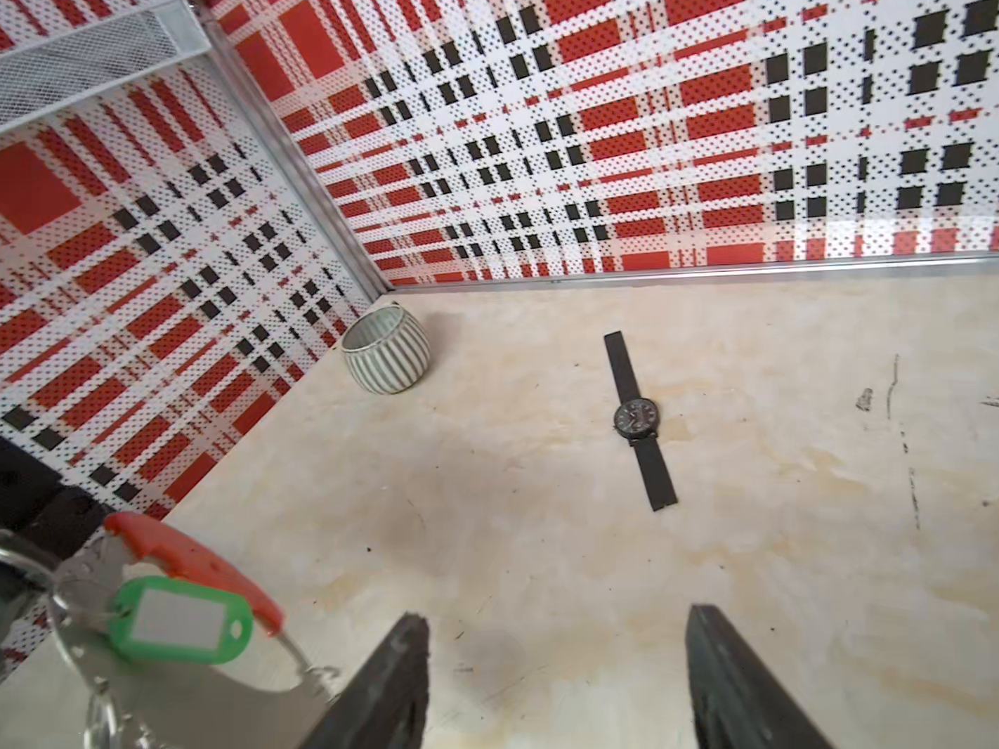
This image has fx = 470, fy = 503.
[request] By how much should the gripper move forward to bring its tips level with the black watch strap at (649, 452)?
[reply] 10.7 inches
[request] left or right of the gripper, the black watch strap at (649, 452)?
[reply] right
